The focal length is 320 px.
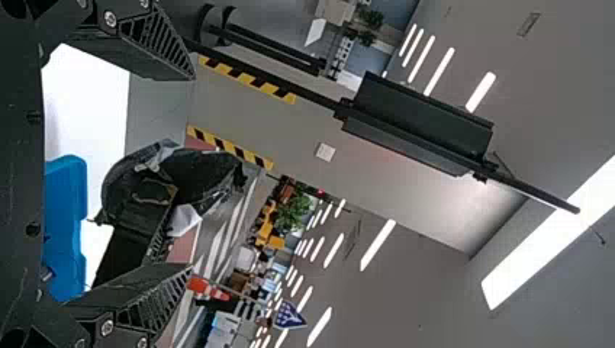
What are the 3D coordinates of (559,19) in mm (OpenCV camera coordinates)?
(2326, -1420, 2889)

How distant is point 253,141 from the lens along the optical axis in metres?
2.454

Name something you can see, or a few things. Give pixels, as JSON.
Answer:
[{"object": "package", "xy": [206, 174]}]

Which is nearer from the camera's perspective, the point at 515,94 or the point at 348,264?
the point at 515,94

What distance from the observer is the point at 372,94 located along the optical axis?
1.543 metres

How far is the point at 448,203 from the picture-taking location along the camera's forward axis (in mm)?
2379

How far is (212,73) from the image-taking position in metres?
2.252

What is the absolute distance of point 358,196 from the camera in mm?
2485

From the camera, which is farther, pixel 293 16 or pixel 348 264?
pixel 348 264

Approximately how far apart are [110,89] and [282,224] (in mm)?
9728

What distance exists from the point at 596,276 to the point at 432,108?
1212 millimetres

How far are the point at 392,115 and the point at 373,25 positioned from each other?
10355mm

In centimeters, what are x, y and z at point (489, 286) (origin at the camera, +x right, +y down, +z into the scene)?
(130.7, 82.5, 224.8)

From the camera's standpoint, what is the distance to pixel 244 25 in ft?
9.214

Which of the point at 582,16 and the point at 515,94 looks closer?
the point at 582,16

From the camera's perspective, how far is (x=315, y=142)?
7.752 feet

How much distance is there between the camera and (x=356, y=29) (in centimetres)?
1074.6

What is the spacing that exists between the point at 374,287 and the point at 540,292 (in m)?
2.602
